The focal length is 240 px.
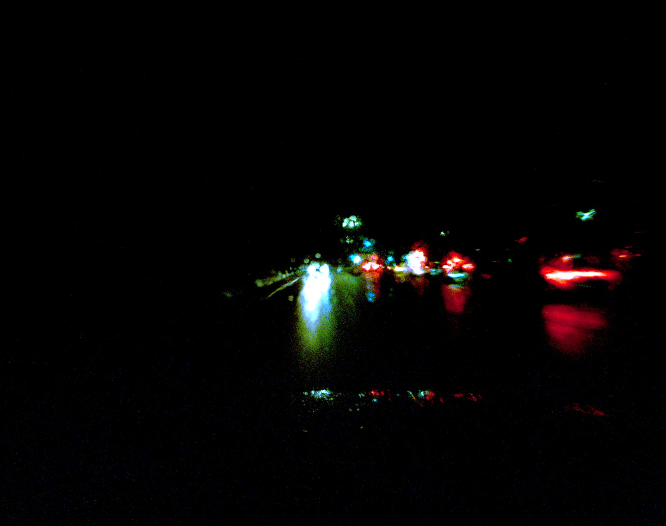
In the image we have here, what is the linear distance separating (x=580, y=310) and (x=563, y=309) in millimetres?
452

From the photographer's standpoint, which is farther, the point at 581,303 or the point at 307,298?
the point at 307,298

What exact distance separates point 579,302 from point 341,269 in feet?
73.8

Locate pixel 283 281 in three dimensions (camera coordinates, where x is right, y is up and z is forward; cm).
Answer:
(-424, -153, 2063)

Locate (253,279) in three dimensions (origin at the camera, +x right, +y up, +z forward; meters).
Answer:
(-4.46, -0.94, 13.51)

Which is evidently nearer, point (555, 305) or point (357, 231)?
point (555, 305)

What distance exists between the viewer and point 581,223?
2910 cm

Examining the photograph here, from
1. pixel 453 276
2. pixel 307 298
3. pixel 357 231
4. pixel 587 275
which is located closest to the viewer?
pixel 587 275

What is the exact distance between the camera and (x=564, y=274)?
8323 mm

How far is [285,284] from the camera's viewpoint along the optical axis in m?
18.0

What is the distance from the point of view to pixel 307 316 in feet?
25.4

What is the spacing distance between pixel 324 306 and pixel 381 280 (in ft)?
41.4

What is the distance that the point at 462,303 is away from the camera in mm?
9193

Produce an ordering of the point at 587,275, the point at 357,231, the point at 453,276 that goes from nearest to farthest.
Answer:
the point at 587,275, the point at 453,276, the point at 357,231

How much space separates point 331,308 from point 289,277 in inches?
690

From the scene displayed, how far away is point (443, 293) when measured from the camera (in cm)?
1193

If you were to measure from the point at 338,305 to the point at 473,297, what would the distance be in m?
6.01

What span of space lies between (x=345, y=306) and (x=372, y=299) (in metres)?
1.94

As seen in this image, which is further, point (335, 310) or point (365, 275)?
point (365, 275)

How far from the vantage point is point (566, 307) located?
316 inches

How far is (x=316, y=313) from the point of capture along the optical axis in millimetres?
8142

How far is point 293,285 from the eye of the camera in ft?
62.8

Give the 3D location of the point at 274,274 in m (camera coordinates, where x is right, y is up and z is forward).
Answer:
(-4.57, -0.87, 18.85)
